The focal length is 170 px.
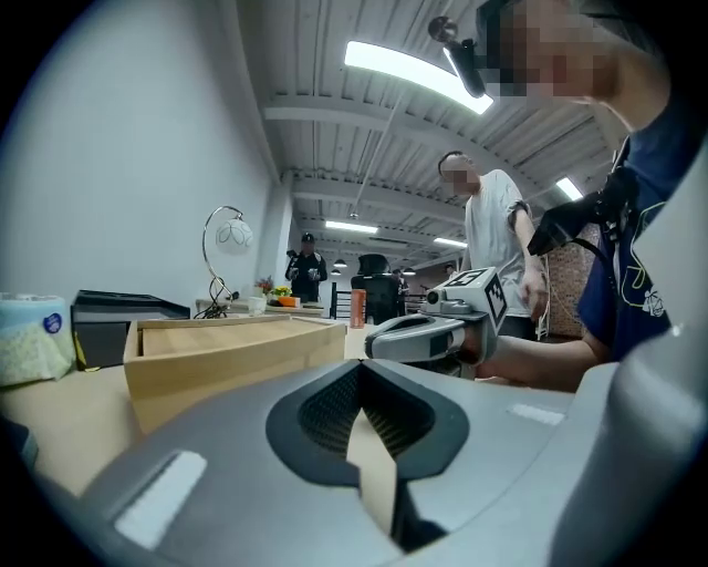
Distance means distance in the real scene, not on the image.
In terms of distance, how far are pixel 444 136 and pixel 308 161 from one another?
2283 millimetres

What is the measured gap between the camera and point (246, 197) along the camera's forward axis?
5.497 feet

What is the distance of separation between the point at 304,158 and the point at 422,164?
2.159 metres

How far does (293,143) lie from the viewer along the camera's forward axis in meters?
2.162

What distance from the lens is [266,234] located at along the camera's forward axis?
2.444 metres

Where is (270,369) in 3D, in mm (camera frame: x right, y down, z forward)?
(-66, 68, 112)

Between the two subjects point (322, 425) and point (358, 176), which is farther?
point (358, 176)

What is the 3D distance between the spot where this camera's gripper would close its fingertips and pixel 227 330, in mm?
162

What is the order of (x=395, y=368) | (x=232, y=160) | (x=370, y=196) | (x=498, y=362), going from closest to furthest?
1. (x=395, y=368)
2. (x=498, y=362)
3. (x=232, y=160)
4. (x=370, y=196)

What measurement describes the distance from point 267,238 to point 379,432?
9.389ft

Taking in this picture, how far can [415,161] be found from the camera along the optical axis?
8.459 feet

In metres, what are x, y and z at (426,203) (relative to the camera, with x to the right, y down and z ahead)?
(1.668, -1.857, 3.568)

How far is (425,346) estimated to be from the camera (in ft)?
0.481

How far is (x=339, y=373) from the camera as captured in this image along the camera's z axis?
0.089 m

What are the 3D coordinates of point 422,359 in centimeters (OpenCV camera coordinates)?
(6.4, 7.6, 14.8)

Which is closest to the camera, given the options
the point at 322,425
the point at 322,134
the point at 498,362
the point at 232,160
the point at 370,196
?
the point at 322,425

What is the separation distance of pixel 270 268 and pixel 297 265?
0.494 m

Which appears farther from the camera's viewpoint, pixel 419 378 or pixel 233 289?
pixel 233 289

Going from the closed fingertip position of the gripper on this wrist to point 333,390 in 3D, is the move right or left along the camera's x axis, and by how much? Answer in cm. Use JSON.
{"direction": "left", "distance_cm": 2.0}

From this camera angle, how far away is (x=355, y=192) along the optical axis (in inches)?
126.79

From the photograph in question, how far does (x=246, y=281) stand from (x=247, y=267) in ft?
0.614

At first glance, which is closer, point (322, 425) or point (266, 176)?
point (322, 425)

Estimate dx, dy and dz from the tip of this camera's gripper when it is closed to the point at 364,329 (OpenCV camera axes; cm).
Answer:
(2.5, 12.8, 50.9)

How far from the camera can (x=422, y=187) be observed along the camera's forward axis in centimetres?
333.9

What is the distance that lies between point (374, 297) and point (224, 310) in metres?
1.159

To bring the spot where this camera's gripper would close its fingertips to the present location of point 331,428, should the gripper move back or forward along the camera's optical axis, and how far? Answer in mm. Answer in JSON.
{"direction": "back", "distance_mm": 37}

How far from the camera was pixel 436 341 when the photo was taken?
0.488 feet
